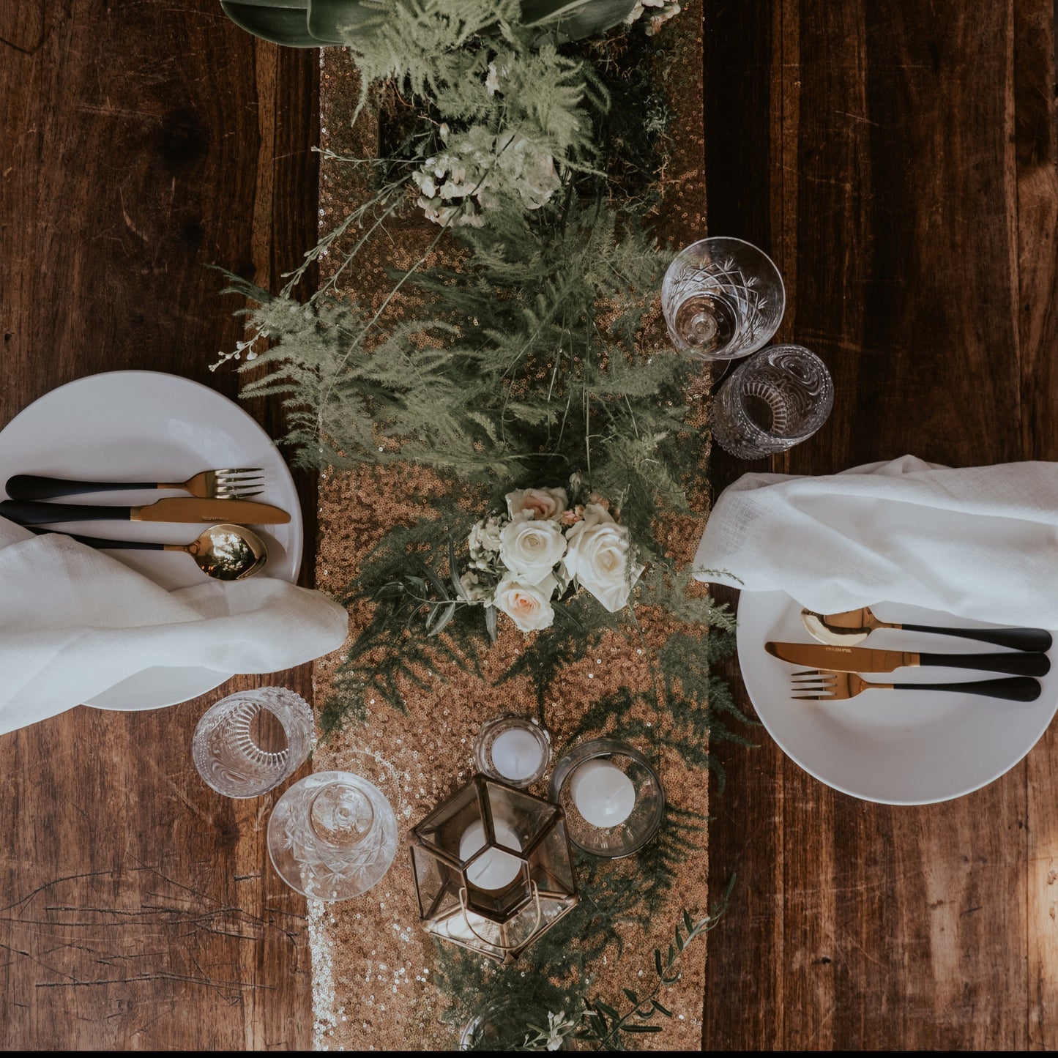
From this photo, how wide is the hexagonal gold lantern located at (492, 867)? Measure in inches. Around 5.3 inches
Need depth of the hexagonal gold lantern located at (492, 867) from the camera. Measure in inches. Around 27.0 inches
